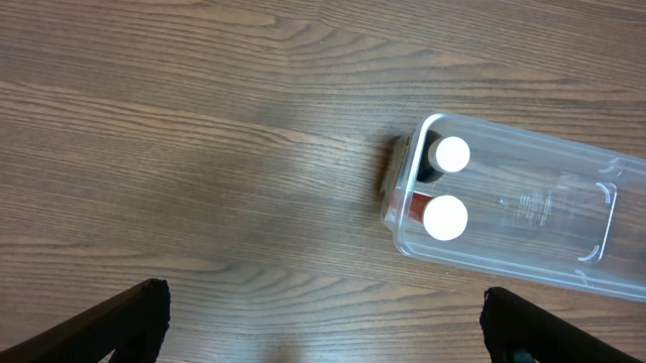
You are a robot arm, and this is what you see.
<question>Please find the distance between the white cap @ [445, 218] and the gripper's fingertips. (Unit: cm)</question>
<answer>approximately 17.9 cm</answer>
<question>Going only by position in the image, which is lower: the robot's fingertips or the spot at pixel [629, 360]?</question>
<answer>the spot at pixel [629, 360]</answer>
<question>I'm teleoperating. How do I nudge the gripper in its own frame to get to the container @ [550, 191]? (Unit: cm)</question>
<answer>right by 28.3 cm, down by 11.6 cm, forward by 29.0 cm</answer>
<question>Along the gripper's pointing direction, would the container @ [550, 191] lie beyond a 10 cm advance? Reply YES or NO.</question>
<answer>YES</answer>
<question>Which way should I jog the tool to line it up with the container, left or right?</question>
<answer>right</answer>
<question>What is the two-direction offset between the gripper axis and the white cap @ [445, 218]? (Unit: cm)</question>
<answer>right by 9.2 cm, down by 6.2 cm</answer>
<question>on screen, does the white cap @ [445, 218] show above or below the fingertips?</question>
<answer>above</answer>
